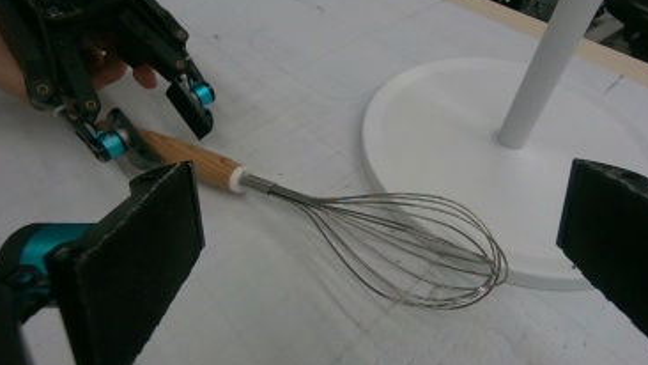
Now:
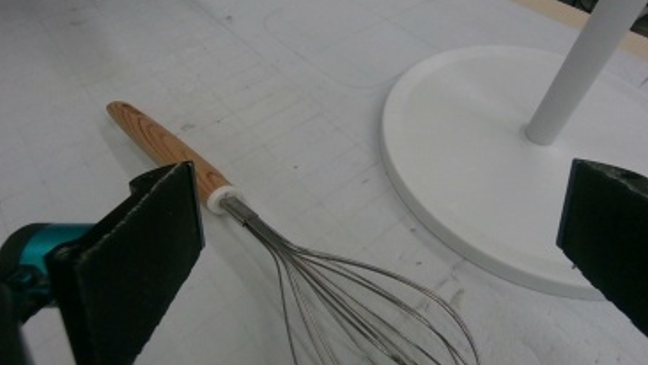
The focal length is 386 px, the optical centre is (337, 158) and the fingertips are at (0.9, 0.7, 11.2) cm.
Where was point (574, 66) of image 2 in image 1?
[537, 72]
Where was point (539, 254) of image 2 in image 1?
[511, 249]
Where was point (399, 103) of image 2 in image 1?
[378, 113]
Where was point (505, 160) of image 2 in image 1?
[479, 164]
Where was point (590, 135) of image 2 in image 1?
[559, 139]
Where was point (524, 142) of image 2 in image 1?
[497, 147]
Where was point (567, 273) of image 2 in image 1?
[540, 267]
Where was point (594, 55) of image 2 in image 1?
[553, 63]
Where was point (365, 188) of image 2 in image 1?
[347, 193]
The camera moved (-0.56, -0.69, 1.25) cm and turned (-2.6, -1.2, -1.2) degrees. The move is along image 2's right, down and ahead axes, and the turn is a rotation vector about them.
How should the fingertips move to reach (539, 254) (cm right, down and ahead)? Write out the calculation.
Same point in image 1: (511, 249)
Lens distortion: small
Corrected for the turn = (511, 249) rotated by (2.6, 1.2, 1.2) degrees = (517, 235)
Parallax in x = 517 - 539 = -22 px
Pixels from centre = 517 - 337 = 180 px
Depth = (focal length · move right - pixels from centre · move ahead) / parallax = (386 · (-0.56) - 180 · 1.25) / (-22) = (-216.16 - 225) / (-22) = -441.16 / (-22) = 20.1 cm
Right of the camera = (x - centre x) · depth / focal length = (539 - 337) · 20.1 / 386 = 10.5 cm
Down from the camera = (y - centre y) · depth / focal length = (254 - 158) · 20.1 / 386 = 5.0 cm
From the fingertips = (right, down, depth) - fingertips = (10.5, 5.0, 20.1) - (0.9, 0.7, 11.2) = (9.6, 4.3, 8.9) cm
Between the fingers? no
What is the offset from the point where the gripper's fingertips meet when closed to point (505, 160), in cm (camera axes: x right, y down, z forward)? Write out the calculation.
Same point in image 1: (479, 164)
Lens distortion: small
Corrected for the turn = (479, 164) rotated by (2.6, 1.2, 1.2) degrees = (488, 150)
Parallax in x = 488 - 505 = -17 px
Pixels from centre = 488 - 337 = 151 px
Depth = (focal length · move right - pixels from centre · move ahead) / parallax = (386 · (-0.56) - 151 · 1.25) / (-17) = (-216.16 - 188.75) / (-17) = -404.91 / (-17) = 23.8 cm
Right of the camera = (x - centre x) · depth / focal length = (505 - 337) · 23.8 / 386 = 10.4 cm
Down from the camera = (y - centre y) · depth / focal length = (160 - 158) · 23.8 / 386 = 0.1 cm
From the fingertips = (right, down, depth) - fingertips = (10.4, 0.1, 23.8) - (0.9, 0.7, 11.2) = (9.5, -0.6, 12.6) cm
Between the fingers? no
